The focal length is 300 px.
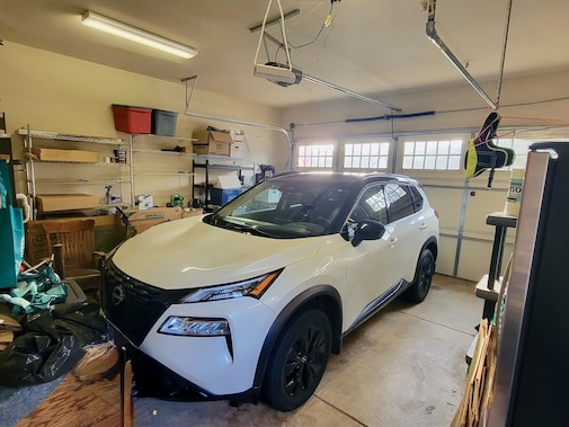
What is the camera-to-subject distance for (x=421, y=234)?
10.8ft

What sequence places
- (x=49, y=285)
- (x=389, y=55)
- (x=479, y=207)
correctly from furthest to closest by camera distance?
(x=479, y=207)
(x=389, y=55)
(x=49, y=285)

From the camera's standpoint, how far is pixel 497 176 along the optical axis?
4.55 m

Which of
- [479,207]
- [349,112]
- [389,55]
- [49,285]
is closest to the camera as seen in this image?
[49,285]

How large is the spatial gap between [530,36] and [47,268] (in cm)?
458

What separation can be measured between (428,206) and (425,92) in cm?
248

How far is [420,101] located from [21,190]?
595 centimetres

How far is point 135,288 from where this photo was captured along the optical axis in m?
1.53

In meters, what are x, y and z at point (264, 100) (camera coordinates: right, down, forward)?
(-0.45, -2.27, 6.05)

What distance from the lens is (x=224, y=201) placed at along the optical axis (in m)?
5.29

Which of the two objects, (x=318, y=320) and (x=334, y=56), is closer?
(x=318, y=320)

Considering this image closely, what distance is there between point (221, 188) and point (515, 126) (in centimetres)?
443

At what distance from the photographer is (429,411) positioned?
6.64ft

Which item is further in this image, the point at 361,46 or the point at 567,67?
the point at 567,67

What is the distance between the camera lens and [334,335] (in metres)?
2.11

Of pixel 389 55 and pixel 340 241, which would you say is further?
pixel 389 55

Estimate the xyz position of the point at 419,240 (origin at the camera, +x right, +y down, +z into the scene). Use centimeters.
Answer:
(136, 28, 324)

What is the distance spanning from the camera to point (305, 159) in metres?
6.75

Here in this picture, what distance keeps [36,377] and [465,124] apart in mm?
5569

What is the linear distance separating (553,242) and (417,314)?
122 inches

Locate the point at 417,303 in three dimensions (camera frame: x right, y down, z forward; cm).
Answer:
(153, 106, 371)

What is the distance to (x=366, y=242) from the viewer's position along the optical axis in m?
2.31

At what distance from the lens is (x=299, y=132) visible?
668cm
